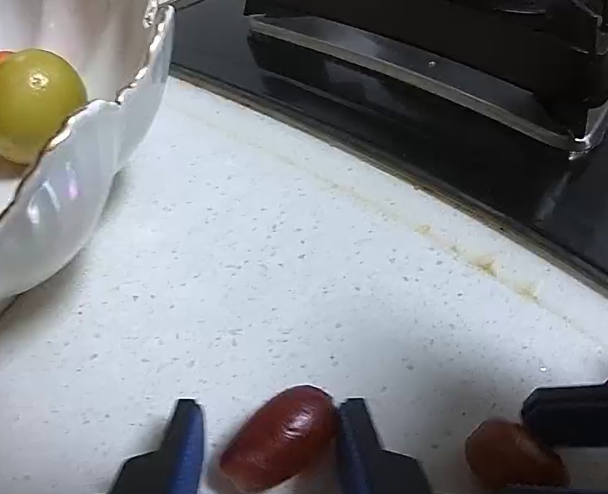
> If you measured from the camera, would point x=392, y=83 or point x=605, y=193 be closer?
The closer one is point x=605, y=193.
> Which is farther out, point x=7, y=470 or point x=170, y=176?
My answer is point x=170, y=176.
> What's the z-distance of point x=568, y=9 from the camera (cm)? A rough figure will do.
Somewhere near 18 cm.
